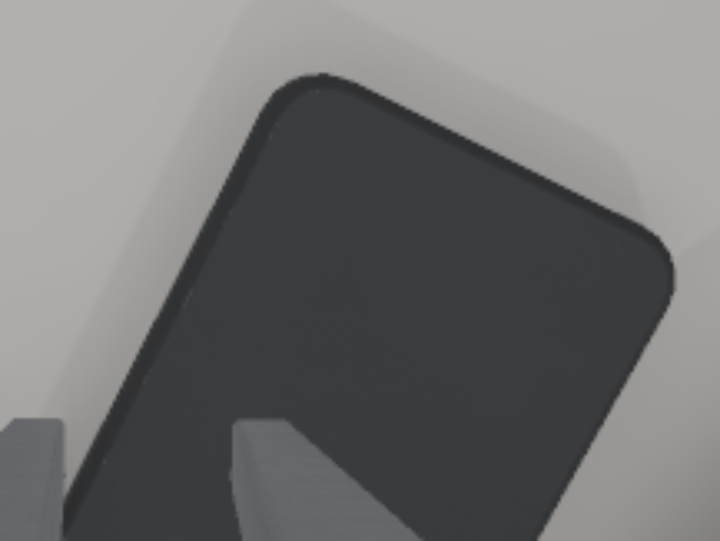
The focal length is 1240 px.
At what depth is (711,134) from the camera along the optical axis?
0.682 ft

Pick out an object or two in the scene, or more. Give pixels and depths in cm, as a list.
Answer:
- phone (376,350): 19.6 cm

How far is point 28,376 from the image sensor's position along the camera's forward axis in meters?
0.195

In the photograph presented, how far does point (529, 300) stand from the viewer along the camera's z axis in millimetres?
199

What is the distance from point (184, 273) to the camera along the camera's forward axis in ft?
0.623

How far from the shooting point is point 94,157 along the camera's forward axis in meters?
0.190

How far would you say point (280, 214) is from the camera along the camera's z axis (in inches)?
7.45
